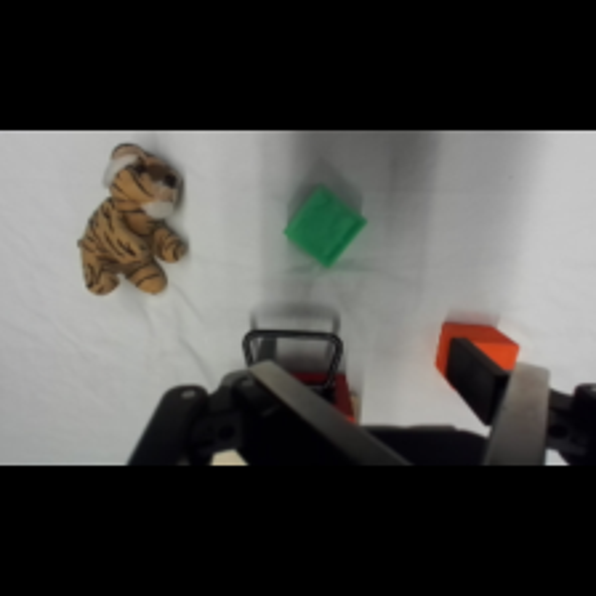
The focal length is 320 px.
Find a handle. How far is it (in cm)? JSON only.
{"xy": [294, 349], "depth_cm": 38.5}
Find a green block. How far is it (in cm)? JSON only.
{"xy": [323, 224], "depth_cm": 30.9}
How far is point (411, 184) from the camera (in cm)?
33.0
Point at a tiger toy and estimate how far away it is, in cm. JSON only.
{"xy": [131, 222], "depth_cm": 30.5}
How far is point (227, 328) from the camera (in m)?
0.38
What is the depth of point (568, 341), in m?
0.37
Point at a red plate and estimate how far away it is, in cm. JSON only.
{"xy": [336, 395], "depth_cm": 33.8}
